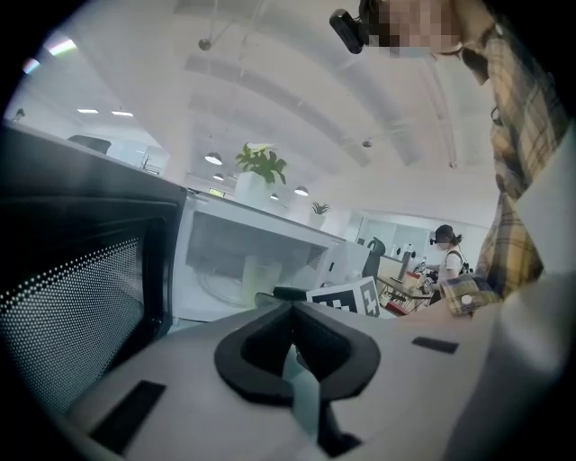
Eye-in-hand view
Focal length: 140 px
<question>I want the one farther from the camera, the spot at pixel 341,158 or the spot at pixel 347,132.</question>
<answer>The spot at pixel 341,158</answer>
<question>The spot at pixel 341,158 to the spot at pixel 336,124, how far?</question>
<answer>1.23 m</answer>
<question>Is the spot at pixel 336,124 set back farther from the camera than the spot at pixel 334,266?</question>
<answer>Yes</answer>
